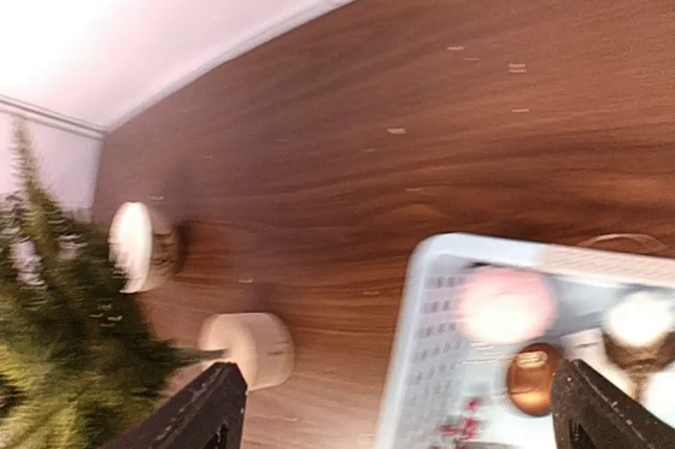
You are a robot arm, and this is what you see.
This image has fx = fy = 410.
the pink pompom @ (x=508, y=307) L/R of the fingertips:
right
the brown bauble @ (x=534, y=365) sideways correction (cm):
right 8.4
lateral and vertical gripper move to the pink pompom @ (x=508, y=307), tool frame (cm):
right 6.7, down 7.8
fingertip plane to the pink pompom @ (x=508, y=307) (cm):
11.4
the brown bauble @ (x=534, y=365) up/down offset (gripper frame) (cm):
down 10.6
